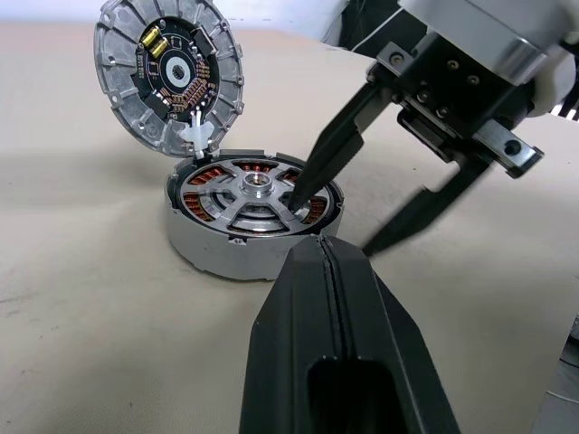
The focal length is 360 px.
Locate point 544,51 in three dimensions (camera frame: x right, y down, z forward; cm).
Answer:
(7.4, -4.8, 10.1)

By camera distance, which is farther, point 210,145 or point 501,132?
point 210,145

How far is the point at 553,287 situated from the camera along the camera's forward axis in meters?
0.200

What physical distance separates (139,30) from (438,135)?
0.151m

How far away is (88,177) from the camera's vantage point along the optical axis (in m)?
0.222

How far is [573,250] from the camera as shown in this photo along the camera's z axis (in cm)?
23.4

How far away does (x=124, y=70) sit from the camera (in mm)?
171

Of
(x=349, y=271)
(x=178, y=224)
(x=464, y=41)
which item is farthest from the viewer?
(x=178, y=224)

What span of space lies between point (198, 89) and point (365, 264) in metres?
0.173

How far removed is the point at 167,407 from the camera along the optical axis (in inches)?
4.54

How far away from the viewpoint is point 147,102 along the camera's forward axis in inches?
7.26

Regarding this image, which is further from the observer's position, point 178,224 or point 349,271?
point 178,224

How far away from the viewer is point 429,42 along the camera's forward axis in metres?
0.136

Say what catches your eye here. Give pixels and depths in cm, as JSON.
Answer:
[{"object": "motor housing", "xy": [251, 220], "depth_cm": 17.5}, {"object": "lid", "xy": [170, 74], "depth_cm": 19.4}, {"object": "spoked rotor", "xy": [255, 192], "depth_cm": 18.7}]

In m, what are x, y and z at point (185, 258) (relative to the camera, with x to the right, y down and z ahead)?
(-0.051, 0.020, 0.178)

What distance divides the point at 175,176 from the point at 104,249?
0.169 ft

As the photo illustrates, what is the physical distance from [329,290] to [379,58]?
0.120 meters

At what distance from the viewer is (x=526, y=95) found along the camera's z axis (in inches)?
5.63
